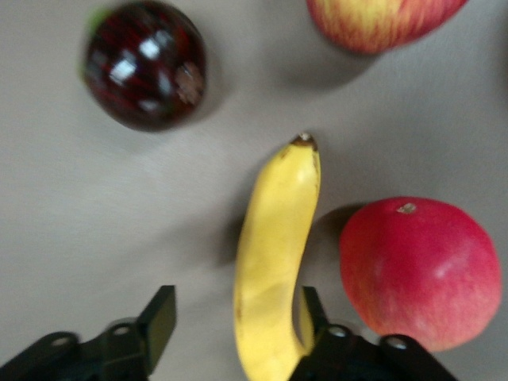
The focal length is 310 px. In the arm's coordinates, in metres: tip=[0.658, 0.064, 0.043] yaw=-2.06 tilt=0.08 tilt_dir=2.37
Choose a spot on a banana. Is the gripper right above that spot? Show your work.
Banana: pixel (274, 263)
Spot straight below the gripper: (238, 301)
Gap right in the picture ≈ 0.020 m
Gap up in the picture ≈ 0.023 m
Picture right, in the arm's axes = (cos(yaw), sin(yaw)) = (cos(-2.06), sin(-2.06)) = (-0.470, -0.883)
Picture up, in the arm's axes = (-sin(yaw), cos(yaw)) = (0.883, -0.470)
Move = gap right × picture right + gap up × picture up = 0.020 × (-0.470, -0.883) + 0.023 × (0.883, -0.470) = (0.011, -0.028) m
Target = tip + move = (0.658, 0.064) + (0.011, -0.028) = (0.669, 0.036) m
Length of the move = √(0.011² + (-0.028)²) = 0.030 m
Lined up (within 0.02 m)? 0.030 ≥ 0.02, so no
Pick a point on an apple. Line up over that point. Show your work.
Apple: pixel (144, 64)
Spot straight below the gripper: (238, 301)
Gap right in the picture ≈ -0.035 m
Gap up in the picture ≈ 0.123 m
Picture right, in the arm's axes = (cos(yaw), sin(yaw)) = (cos(-2.06), sin(-2.06)) = (-0.470, -0.883)
Picture up, in the arm's axes = (-sin(yaw), cos(yaw)) = (0.883, -0.470)
Move = gap right × picture right + gap up × picture up = -0.035 × (-0.470, -0.883) + 0.123 × (0.883, -0.470) = (0.125, -0.027) m
Target = tip + move = (0.658, 0.064) + (0.125, -0.027) = (0.783, 0.037) m
Length of the move = √(0.125² + (-0.027)²) = 0.128 m
Lined up before the move (within 0.02 m)? 0.128 ≥ 0.02, so no
